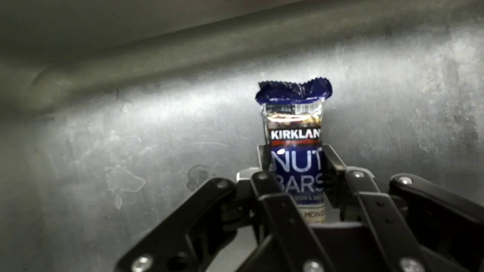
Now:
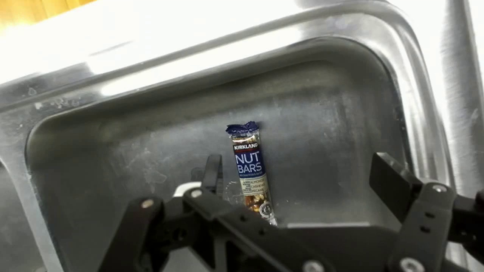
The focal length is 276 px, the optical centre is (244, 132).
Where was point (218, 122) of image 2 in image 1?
[241, 87]
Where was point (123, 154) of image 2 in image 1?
[72, 140]
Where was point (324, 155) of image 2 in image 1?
[416, 145]
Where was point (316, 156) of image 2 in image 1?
[402, 147]
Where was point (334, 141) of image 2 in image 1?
[433, 122]
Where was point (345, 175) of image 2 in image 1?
[449, 180]
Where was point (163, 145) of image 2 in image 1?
[143, 126]
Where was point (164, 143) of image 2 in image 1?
[145, 122]
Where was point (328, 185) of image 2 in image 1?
hidden
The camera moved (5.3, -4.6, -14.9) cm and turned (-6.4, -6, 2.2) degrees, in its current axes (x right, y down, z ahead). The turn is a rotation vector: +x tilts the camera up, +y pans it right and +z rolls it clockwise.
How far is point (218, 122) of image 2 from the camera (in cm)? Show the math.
Same point in image 1: (241, 87)
Lens distortion: small
With the camera's turn undone = (241, 87) rotated by (6.4, 6, -2.2) degrees = (268, 54)
Shift in y = 54 - 122 = -68 px
Pixels from centre = 54 - 132 = -78 px
Depth = (focal length · move down - pixels from centre · move ahead) / shift = (276 · (-4.6) - (-78) · (-14.9)) / (-68) = (-1269.6 - 1162.2) / (-68) = -2431.8 / (-68) = 35.8 cm
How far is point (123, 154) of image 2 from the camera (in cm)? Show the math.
Same point in image 1: (72, 140)
Lens distortion: small
With the camera's turn undone = (72, 140) rotated by (6.4, 6, -2.2) degrees = (109, 115)
Shift in y = 115 - 154 = -39 px
Pixels from centre = 115 - 132 = -17 px
Depth = (focal length · move down - pixels from centre · move ahead) / shift = (276 · (-4.6) - (-17) · (-14.9)) / (-39) = (-1269.6 - 253.3) / (-39) = -1522.9 / (-39) = 39.0 cm
